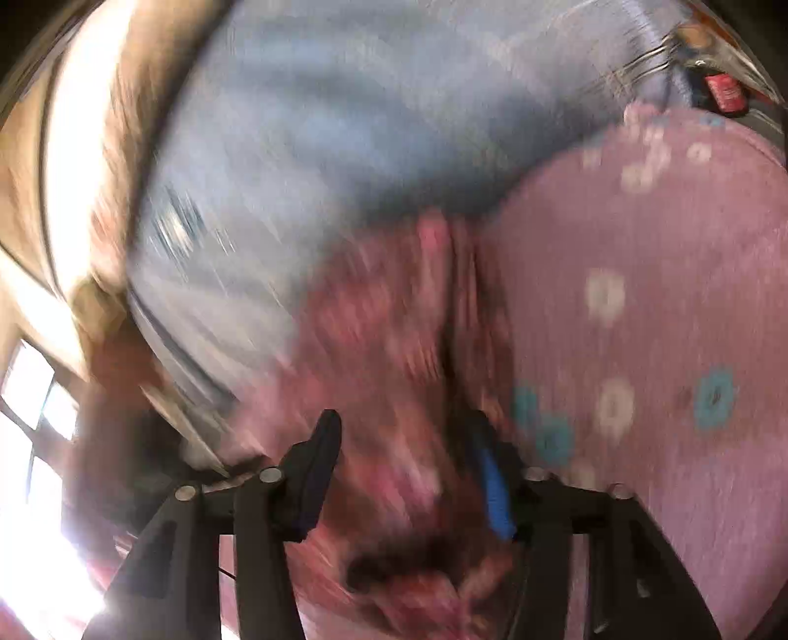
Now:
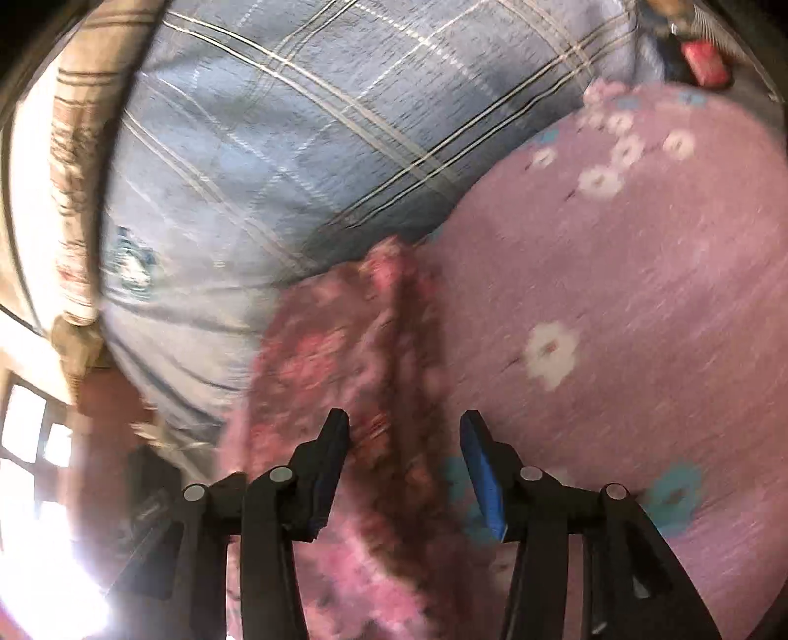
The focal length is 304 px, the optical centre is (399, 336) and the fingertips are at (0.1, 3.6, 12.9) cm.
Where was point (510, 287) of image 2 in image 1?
[568, 250]
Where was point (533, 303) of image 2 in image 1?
[586, 262]
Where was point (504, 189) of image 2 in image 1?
[560, 180]
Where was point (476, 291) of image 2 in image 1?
[538, 254]
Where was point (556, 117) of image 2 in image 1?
[597, 124]
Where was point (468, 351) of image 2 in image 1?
[532, 299]
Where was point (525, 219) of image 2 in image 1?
[579, 202]
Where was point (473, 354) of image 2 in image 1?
[536, 301]
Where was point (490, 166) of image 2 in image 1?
[543, 158]
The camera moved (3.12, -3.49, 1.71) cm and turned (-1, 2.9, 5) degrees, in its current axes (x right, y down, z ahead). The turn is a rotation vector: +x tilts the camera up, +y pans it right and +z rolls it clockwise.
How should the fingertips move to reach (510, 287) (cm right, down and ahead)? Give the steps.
In image 1: (568, 250)
Lens distortion: too large to triangulate
Depth by eye: about 13.5 cm
Right of the camera: about 5.3 cm
Down from the camera: about -2.3 cm
Offset = (right, down, depth) - fingertips = (5.3, -2.3, 13.5) - (0.1, 3.6, 12.9) = (5.2, -5.9, 0.6) cm
Is that point where the fingertips would close? no
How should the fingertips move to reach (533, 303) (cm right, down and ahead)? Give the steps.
In image 1: (586, 262)
Lens distortion: too large to triangulate
Depth by eye: about 12.0 cm
Right of the camera: about 5.7 cm
Down from the camera: about -1.4 cm
Offset = (right, down, depth) - fingertips = (5.7, -1.4, 12.0) - (0.1, 3.6, 12.9) = (5.6, -5.0, -0.9) cm
Is that point where the fingertips would close? no
